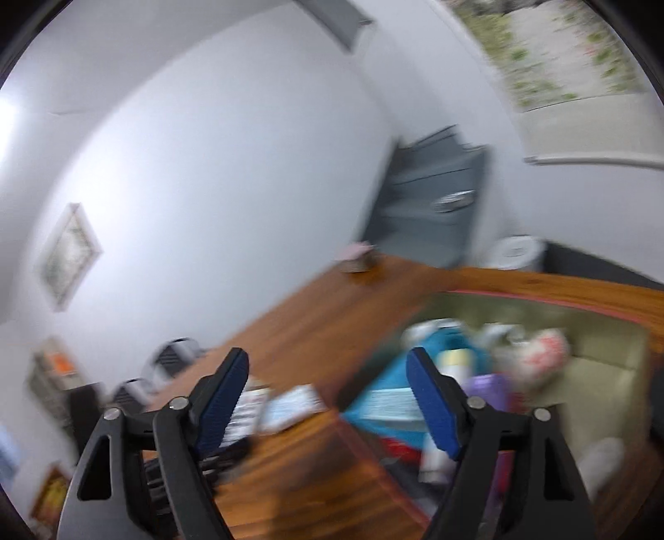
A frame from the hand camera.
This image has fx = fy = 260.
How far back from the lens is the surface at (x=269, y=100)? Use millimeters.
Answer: 1548mm
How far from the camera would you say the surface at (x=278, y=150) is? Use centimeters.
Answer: 168.3cm
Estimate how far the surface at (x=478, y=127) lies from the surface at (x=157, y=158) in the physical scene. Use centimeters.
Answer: 218.1cm
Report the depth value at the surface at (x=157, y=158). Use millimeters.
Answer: 1502mm
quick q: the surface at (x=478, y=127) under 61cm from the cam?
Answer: no
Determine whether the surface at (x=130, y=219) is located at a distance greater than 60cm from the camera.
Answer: yes
